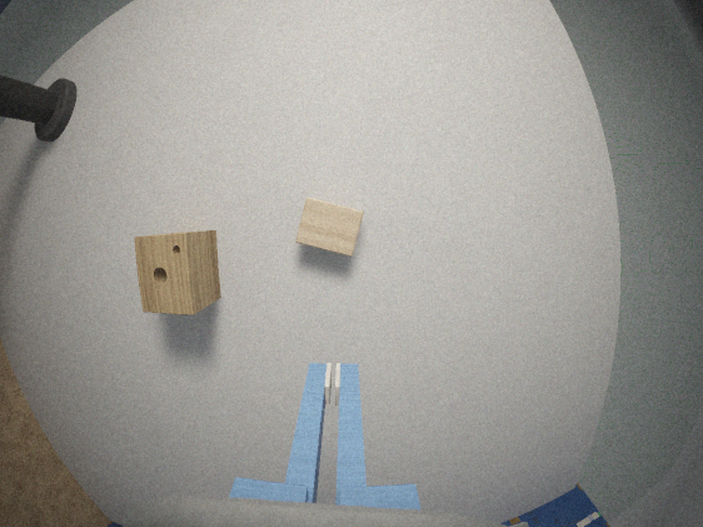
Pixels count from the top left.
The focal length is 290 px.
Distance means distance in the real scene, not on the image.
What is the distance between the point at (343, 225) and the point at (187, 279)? 5.0 inches.
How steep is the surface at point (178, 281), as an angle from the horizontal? 0 deg.
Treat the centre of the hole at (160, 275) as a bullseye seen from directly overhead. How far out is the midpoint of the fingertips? 5.6 inches.
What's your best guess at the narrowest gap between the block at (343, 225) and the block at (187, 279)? 3.0 inches.
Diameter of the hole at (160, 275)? 0.5 inches.
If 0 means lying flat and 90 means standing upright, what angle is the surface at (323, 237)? 0 deg.
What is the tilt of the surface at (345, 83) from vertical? 90 deg.
